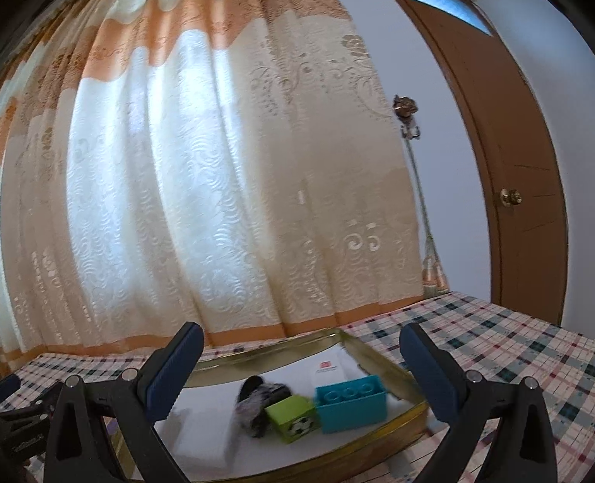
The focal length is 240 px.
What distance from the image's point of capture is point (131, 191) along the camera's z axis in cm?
36.4

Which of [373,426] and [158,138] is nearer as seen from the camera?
[373,426]

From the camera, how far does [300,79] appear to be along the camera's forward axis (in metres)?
0.381

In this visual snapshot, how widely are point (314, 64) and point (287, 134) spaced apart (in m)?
0.171

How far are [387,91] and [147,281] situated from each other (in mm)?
707

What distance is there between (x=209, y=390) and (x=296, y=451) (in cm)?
15.7

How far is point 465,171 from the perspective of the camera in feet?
1.750

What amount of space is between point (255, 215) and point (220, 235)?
72 millimetres

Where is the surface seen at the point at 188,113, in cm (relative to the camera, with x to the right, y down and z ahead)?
(-20.6, -24.5, 36.8)

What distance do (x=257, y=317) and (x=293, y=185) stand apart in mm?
247

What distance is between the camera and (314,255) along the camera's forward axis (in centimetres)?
42.0

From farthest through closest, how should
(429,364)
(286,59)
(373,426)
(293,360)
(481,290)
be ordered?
(481,290), (286,59), (293,360), (373,426), (429,364)

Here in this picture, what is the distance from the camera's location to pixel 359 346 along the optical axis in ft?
0.894

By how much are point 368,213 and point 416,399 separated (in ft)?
1.051

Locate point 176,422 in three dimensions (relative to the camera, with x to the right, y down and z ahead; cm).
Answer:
(-14.2, 20.7, 18.8)

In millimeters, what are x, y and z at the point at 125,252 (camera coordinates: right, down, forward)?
(-364, 18, 409)

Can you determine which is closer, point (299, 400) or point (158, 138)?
point (299, 400)

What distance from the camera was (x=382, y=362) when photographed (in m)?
0.223

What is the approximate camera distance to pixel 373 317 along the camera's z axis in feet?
1.413

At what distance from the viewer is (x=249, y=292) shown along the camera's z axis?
41.2 cm

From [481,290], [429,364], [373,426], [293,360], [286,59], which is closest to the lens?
[429,364]

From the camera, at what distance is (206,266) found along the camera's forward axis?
401 mm

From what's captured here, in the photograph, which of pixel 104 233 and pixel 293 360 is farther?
pixel 104 233
